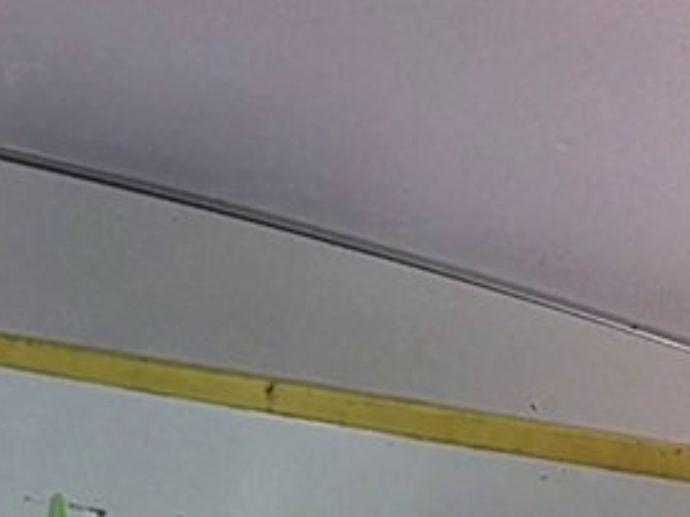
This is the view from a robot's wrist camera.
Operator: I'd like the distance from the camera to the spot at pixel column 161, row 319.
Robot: about 50.6 centimetres
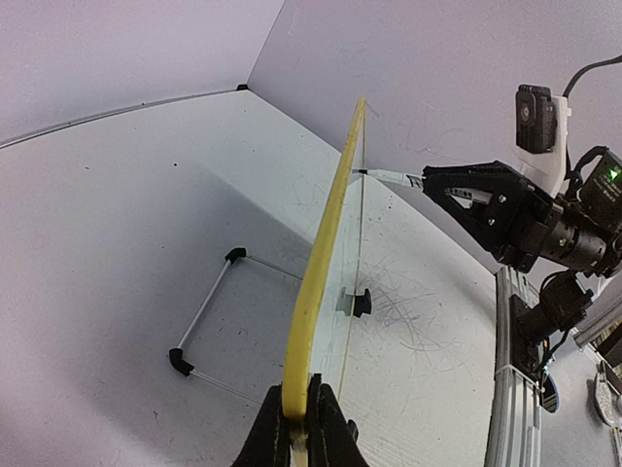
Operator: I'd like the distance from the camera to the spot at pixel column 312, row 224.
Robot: about 46.6 centimetres
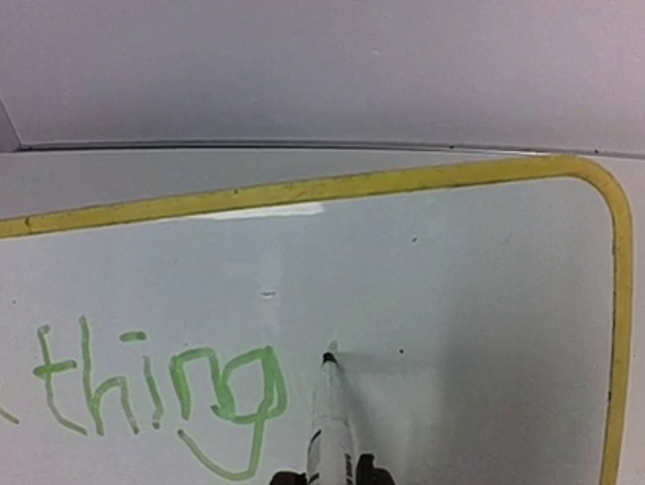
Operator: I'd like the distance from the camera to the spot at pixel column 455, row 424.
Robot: about 14.5 centimetres
